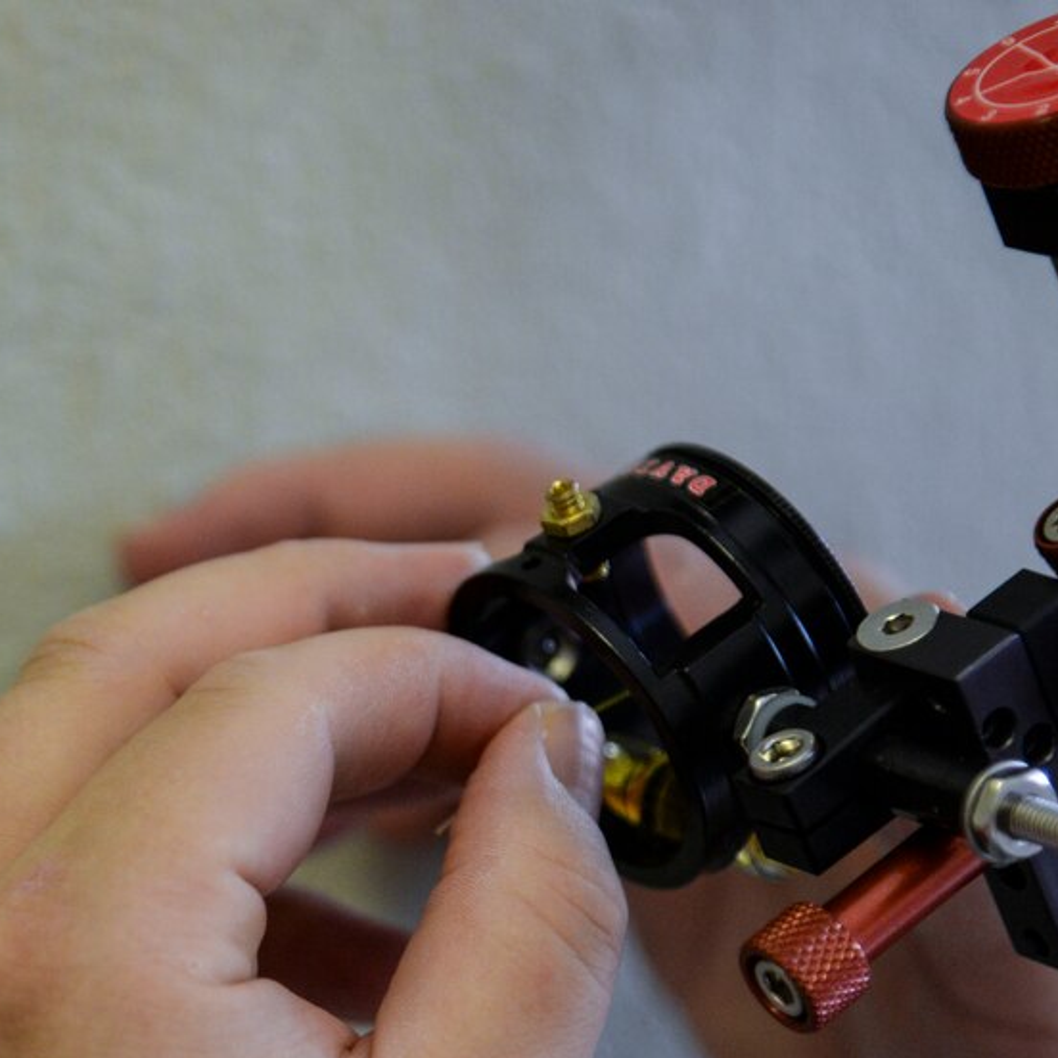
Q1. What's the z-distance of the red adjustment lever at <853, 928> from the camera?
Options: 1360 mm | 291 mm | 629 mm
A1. 291 mm

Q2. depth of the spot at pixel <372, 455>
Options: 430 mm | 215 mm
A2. 430 mm

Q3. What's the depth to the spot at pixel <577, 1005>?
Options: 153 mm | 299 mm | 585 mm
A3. 299 mm

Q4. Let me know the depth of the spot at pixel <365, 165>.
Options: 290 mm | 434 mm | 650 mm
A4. 434 mm

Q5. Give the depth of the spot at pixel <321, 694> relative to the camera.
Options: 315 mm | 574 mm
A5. 315 mm

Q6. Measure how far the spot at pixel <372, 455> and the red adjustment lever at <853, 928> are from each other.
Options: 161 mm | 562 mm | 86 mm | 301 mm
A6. 161 mm

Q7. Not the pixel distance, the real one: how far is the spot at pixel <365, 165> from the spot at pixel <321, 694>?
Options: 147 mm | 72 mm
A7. 147 mm

